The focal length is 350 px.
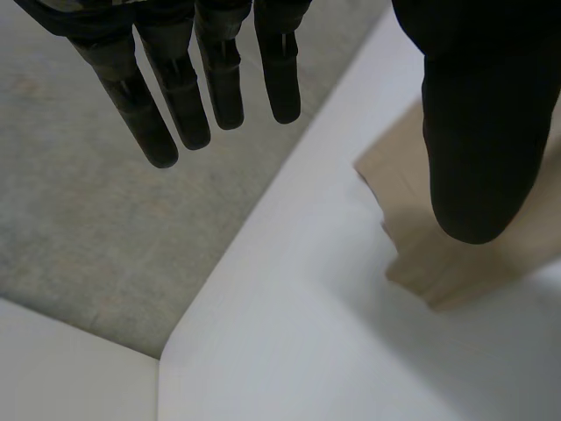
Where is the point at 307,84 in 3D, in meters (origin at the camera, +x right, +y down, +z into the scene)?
(0.049, -0.243, 0.649)

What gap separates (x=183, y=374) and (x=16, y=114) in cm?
47.0

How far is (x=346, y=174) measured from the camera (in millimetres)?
446

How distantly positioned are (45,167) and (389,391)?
58.3 cm

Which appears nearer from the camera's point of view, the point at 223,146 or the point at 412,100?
the point at 412,100

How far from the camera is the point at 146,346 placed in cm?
66.7

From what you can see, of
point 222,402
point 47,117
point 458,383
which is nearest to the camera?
point 458,383

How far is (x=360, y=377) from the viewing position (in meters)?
0.251

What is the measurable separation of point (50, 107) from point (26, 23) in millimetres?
118

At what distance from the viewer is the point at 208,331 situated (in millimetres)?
533

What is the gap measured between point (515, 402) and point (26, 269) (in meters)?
0.676

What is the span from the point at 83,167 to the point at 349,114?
440 mm

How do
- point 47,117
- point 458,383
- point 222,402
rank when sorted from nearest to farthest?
point 458,383, point 222,402, point 47,117

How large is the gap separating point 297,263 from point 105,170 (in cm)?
37.3

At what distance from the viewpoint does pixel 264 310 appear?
425mm

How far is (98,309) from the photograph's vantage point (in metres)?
0.623

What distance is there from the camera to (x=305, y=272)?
0.397m

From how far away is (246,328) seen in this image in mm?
437

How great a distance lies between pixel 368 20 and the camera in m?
0.657

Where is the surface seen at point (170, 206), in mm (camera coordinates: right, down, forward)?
(-200, -12, 621)

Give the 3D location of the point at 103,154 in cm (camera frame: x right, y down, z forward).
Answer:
(-29.4, -9.7, 56.7)

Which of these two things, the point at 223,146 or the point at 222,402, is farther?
the point at 223,146

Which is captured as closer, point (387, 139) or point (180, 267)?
point (387, 139)
